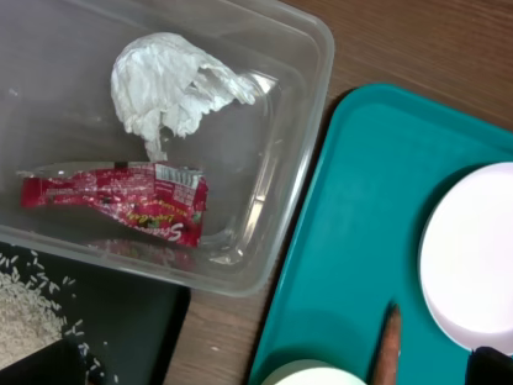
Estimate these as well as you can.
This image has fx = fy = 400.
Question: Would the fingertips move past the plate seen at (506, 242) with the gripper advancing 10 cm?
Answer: No

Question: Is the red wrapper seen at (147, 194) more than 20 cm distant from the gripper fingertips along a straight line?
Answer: Yes

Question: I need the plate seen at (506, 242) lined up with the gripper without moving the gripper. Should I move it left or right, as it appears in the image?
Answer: left

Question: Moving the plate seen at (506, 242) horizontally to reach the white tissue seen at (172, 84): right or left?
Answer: left

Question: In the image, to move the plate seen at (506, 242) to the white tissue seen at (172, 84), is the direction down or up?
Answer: up

